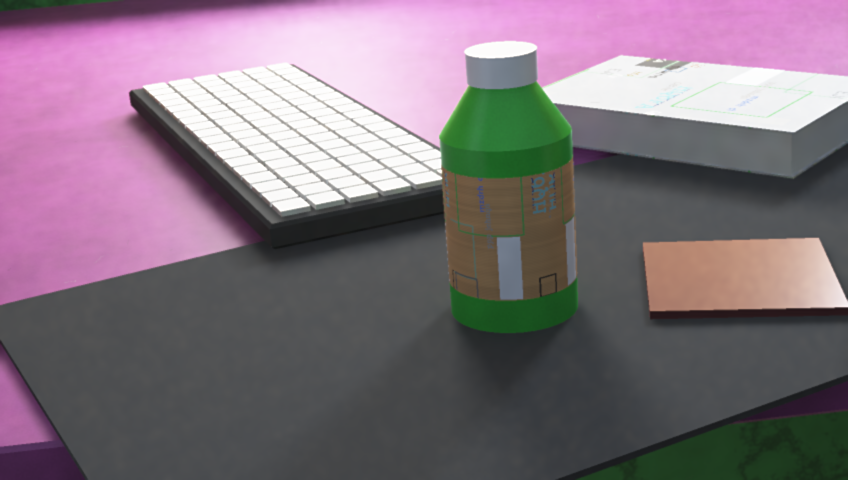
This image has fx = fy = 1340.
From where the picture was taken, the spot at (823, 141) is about 76.3cm away.
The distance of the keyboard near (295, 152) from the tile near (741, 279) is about 30.1cm.
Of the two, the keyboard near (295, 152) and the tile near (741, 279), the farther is the keyboard.
